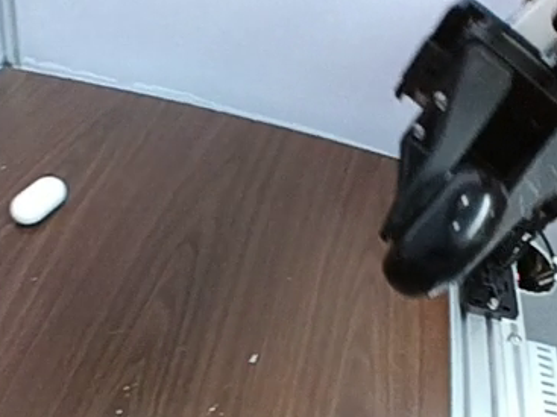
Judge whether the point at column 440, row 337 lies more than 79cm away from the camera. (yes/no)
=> No.
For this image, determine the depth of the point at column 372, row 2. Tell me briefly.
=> Depth: 62.4cm.
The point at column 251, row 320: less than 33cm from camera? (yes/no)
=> No.
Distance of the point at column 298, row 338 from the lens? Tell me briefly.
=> Somewhere near 45.2cm.
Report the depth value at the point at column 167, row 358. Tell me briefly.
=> 41.5cm or so.
